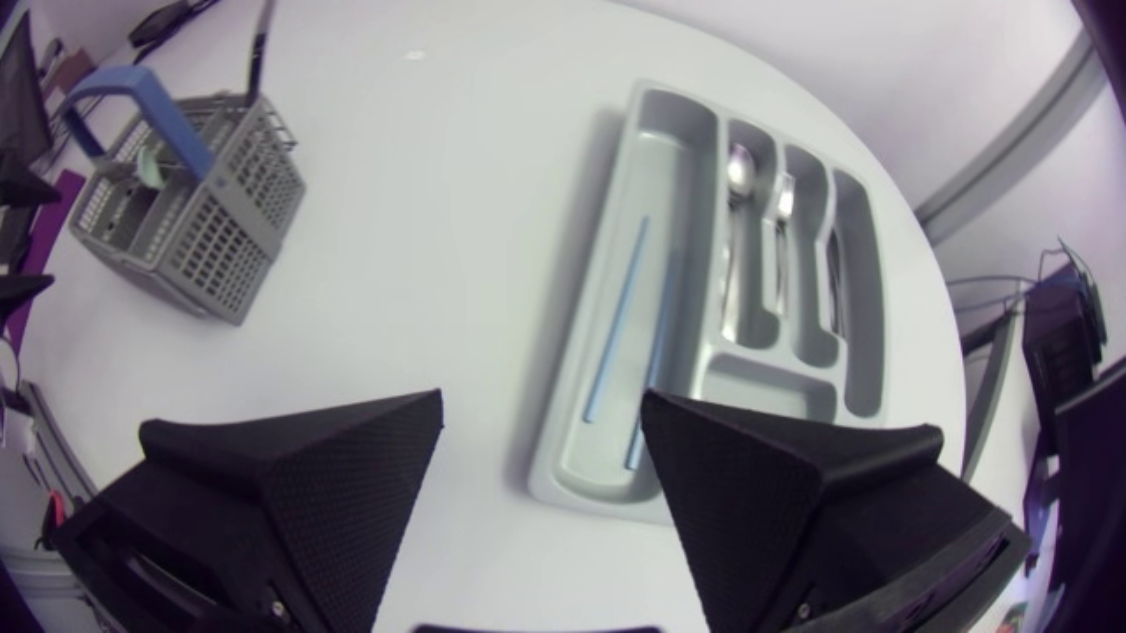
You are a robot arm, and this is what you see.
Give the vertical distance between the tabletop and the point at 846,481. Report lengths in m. about 0.231 metres
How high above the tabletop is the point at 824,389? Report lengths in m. about 0.037 metres
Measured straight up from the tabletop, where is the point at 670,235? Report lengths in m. about 0.000 metres
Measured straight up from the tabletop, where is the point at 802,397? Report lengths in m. about 0.018 metres
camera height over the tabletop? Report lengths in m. about 0.273 metres
